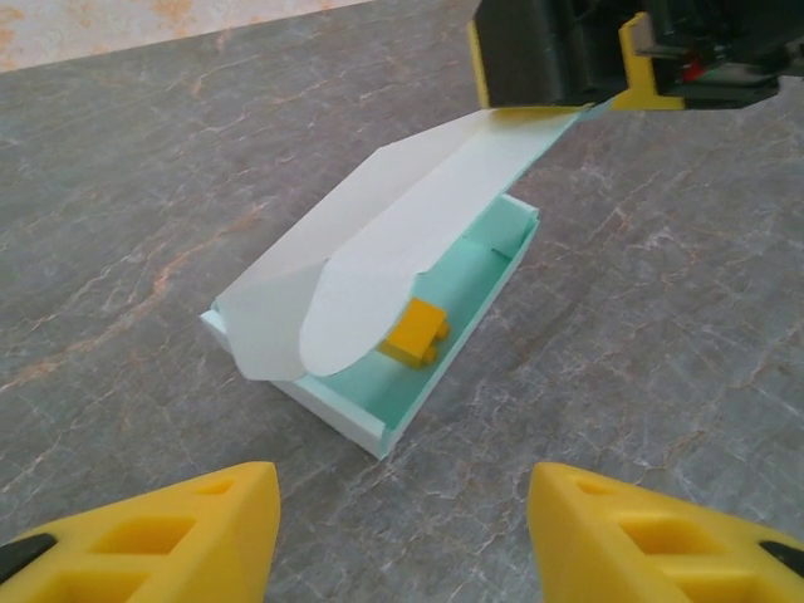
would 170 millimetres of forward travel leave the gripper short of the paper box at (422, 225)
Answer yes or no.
no
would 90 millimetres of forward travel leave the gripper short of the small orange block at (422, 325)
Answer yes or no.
yes
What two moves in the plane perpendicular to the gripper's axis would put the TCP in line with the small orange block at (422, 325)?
right: 10 millimetres, down: 51 millimetres
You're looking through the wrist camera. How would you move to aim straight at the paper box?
right: 6 millimetres, up: 27 millimetres
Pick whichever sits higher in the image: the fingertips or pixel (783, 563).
the fingertips
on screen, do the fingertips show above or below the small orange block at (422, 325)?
below
